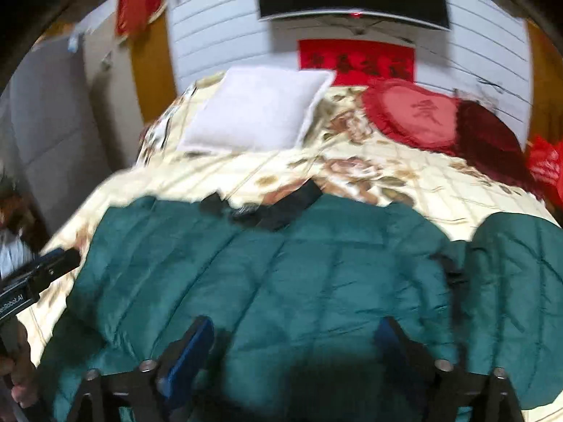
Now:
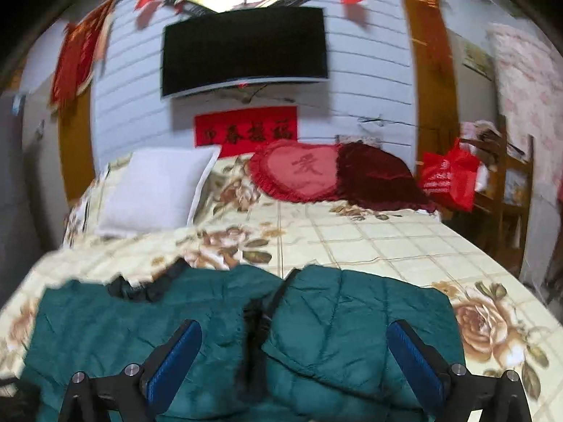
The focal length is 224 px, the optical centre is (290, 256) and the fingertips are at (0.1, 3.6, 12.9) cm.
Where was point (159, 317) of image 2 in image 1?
[297, 256]
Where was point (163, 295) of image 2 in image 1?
[292, 225]
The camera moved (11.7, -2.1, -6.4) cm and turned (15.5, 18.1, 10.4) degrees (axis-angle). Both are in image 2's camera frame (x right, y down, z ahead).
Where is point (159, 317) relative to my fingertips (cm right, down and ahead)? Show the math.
Match in image 1: (297, 256)
Lens distortion: too large to triangulate
Estimated depth ≈ 22.3 cm
Right of the camera ≈ -15.4 cm
Down from the camera ≈ 7.1 cm
Offset = (right, down, depth) - fingertips = (-15.4, 7.1, 22.3) - (0.1, 3.6, 12.9) = (-15.5, 3.5, 9.4) cm
Would closing now pinch that exact spot? no
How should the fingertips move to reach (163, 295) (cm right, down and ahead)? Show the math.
Match in image 1: (292, 225)
Lens distortion: too large to triangulate
Estimated depth ≈ 29.2 cm
Right of the camera ≈ -18.9 cm
Down from the camera ≈ 5.8 cm
Offset = (right, down, depth) - fingertips = (-18.9, 5.8, 29.2) - (0.1, 3.6, 12.9) = (-19.0, 2.2, 16.3) cm
Would closing now pinch that exact spot? no
